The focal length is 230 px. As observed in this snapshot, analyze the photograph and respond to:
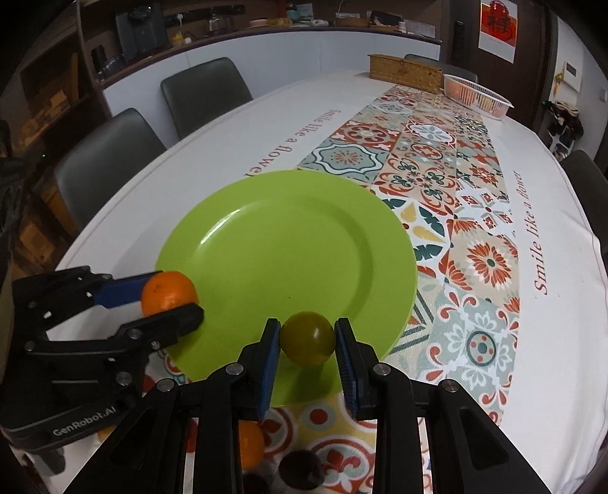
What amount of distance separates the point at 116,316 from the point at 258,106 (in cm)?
51.6

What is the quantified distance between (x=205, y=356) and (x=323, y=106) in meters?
0.501

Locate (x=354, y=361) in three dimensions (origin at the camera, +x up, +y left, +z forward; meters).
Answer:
(-0.038, -0.018, 0.084)

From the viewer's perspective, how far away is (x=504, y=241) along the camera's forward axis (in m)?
0.198

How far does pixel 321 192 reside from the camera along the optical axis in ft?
0.743

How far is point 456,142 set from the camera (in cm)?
32.5

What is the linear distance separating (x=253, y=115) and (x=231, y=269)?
39.9 centimetres

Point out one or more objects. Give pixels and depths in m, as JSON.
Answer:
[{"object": "green round fruit", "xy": [308, 338], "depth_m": 0.108}, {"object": "orange", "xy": [169, 293], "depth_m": 0.128}]

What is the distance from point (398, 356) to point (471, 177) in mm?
282

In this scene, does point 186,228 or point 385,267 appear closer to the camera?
point 385,267

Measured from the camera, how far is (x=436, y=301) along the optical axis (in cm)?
16.9

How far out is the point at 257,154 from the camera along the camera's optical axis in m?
0.313

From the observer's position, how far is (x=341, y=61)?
4.201 ft

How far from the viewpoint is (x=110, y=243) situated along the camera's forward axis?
240 mm

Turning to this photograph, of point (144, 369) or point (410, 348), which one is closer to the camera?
point (144, 369)

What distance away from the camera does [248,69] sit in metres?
0.883

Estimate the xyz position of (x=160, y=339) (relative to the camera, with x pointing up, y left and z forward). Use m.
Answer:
(-0.039, 0.074, 0.096)

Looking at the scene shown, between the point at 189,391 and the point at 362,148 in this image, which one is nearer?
the point at 189,391
